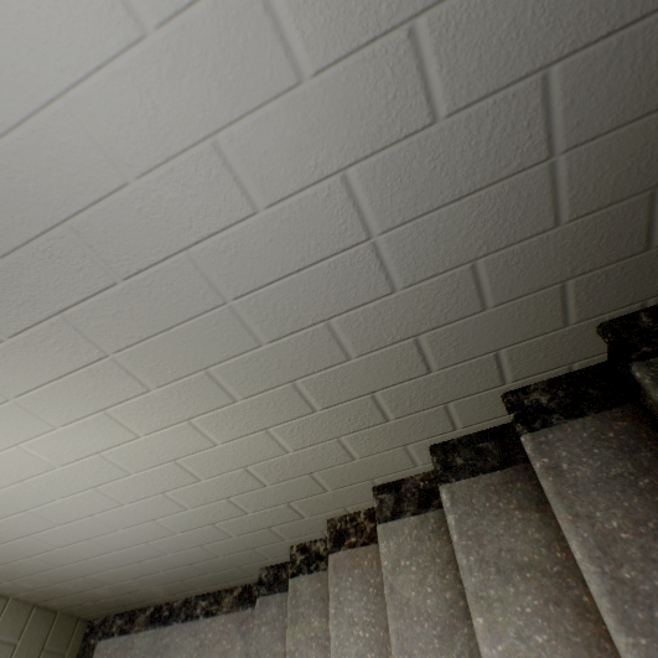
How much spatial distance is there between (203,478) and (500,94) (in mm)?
1542

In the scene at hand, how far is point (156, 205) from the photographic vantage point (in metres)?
0.87

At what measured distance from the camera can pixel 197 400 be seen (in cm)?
126

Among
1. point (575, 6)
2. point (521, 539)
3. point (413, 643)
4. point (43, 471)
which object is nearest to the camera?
point (575, 6)

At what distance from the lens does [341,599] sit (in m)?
1.54

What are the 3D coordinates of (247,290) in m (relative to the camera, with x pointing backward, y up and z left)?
(-1.01, 0.09, 0.21)

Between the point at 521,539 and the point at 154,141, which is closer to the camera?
the point at 154,141

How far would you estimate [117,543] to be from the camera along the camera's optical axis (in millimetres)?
1900

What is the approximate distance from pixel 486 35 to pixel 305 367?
2.80ft

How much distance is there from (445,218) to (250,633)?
7.81ft

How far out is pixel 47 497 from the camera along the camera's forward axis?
161cm

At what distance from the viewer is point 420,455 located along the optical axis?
4.94 feet

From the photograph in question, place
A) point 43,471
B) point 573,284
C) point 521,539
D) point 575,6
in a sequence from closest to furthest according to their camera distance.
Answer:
point 575,6
point 573,284
point 521,539
point 43,471

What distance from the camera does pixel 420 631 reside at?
120 cm

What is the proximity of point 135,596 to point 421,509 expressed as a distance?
2049 mm

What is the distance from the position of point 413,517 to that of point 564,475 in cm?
63

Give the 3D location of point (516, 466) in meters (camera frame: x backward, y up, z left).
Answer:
(-1.27, -0.46, -0.62)

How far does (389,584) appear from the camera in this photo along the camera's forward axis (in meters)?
1.34

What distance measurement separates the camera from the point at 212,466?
1.50 metres

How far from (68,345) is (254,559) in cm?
159

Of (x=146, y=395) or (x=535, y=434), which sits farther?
(x=146, y=395)

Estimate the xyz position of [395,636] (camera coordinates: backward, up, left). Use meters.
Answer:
(-1.22, -1.00, -0.22)

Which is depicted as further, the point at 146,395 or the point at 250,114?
the point at 146,395
